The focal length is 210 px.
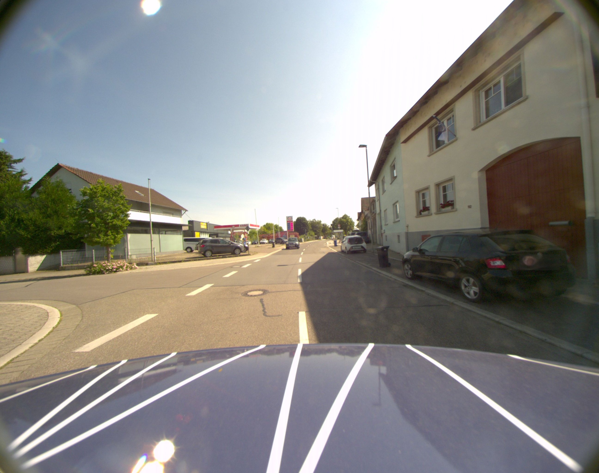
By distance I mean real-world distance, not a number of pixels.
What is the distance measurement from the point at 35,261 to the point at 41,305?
54.8 feet

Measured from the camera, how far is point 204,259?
58.1ft

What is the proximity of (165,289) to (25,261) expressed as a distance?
18.5m

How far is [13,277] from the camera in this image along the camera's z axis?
1464 centimetres

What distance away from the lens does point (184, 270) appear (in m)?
13.0

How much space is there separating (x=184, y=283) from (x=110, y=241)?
9.03 meters

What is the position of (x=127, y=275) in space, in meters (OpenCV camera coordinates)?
(-10.00, 2.14, 12.12)

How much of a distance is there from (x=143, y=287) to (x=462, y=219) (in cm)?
1275

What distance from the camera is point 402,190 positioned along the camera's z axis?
1247cm

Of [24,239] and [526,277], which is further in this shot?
[24,239]

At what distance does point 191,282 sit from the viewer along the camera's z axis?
341 inches

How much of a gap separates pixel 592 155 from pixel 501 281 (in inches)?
155

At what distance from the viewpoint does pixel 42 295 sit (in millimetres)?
7638

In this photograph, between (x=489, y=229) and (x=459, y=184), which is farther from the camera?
(x=459, y=184)

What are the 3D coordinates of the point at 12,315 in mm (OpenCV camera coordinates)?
(-7335, 1952, 5346)

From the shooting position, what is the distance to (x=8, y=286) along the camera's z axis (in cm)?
1014

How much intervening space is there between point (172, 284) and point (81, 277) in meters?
9.25

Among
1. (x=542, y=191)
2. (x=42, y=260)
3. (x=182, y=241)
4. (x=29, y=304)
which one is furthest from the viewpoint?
(x=182, y=241)

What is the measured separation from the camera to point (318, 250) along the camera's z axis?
24851 mm

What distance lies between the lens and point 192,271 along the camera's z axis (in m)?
12.6

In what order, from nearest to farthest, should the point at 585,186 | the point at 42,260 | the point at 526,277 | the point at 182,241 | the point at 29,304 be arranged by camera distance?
the point at 526,277 < the point at 585,186 < the point at 29,304 < the point at 42,260 < the point at 182,241

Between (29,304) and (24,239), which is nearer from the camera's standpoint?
(29,304)

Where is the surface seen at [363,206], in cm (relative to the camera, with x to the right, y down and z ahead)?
(1331, -694, 4456)
